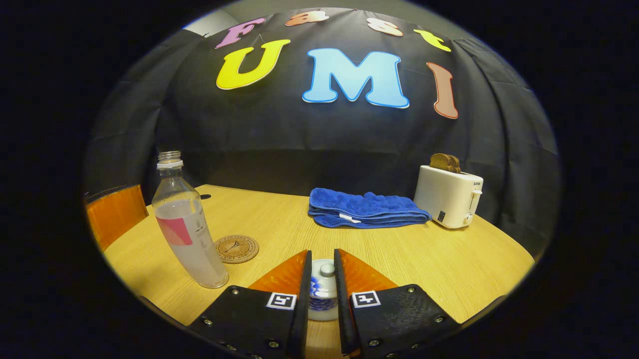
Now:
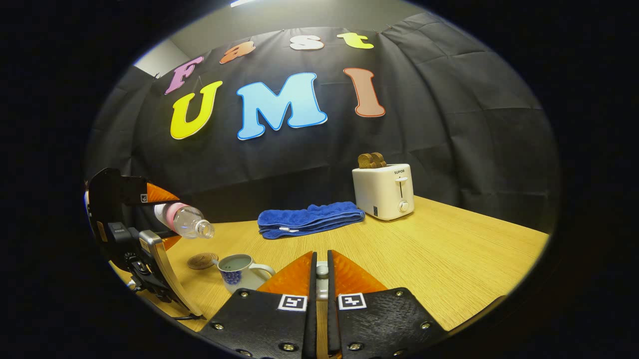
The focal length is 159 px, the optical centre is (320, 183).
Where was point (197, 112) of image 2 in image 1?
[255, 65]
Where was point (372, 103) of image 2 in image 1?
[449, 104]
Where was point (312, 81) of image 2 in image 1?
[396, 63]
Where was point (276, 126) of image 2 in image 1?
[352, 97]
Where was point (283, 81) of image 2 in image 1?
[363, 55]
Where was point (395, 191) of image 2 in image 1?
[468, 202]
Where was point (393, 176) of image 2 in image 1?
[471, 187]
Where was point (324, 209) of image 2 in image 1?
[384, 200]
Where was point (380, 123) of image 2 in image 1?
[451, 126]
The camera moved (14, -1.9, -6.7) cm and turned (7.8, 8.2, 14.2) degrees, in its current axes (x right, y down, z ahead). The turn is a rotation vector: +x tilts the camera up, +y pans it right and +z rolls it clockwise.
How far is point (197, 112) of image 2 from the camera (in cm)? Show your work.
Same point in image 1: (255, 65)
Lens distortion: too large to triangulate
Depth ~ 54.4 cm
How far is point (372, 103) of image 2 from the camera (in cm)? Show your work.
Same point in image 1: (449, 104)
Lens distortion: too large to triangulate
Depth ~ 62.9 cm
